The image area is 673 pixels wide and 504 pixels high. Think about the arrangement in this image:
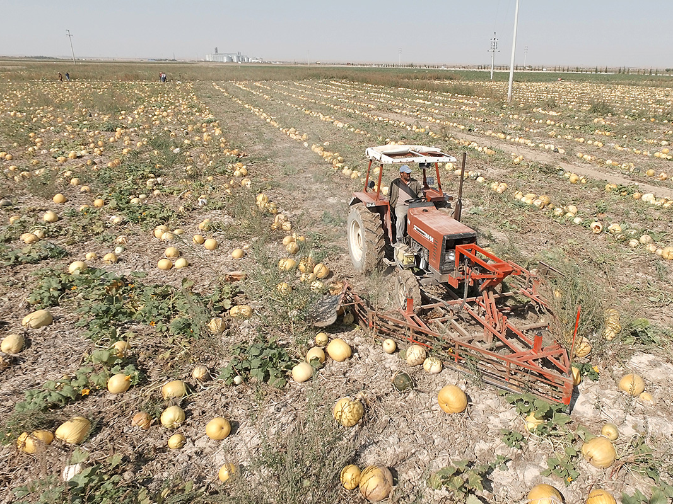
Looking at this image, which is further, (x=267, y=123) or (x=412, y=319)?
(x=267, y=123)

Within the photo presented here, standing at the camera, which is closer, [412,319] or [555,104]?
[412,319]

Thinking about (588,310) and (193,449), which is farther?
(588,310)

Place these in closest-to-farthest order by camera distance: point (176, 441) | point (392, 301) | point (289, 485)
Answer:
point (289, 485)
point (176, 441)
point (392, 301)

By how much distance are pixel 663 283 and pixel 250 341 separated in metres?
6.55

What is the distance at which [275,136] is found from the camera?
17440mm

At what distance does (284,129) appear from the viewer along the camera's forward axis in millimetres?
18187

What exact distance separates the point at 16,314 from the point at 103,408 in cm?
264

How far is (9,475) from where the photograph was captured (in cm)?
351

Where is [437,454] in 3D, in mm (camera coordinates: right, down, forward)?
(935, 1877, 3661)

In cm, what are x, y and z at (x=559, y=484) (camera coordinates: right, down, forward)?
(190, 198, 336)

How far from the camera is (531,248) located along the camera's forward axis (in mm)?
7498

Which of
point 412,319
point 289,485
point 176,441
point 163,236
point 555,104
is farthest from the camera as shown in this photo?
point 555,104

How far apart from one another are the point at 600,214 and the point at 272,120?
15.7 metres

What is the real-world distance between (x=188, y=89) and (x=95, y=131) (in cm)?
2030

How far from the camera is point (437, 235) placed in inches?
194

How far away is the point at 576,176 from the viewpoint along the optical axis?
11.5 m

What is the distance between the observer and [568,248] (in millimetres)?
7478

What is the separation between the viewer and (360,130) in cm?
1805

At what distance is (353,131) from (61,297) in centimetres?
1423

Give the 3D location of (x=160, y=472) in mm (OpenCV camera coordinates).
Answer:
(-1560, 1957, 3541)

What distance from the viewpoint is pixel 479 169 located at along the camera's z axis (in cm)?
1281

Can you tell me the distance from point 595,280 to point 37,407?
747 cm
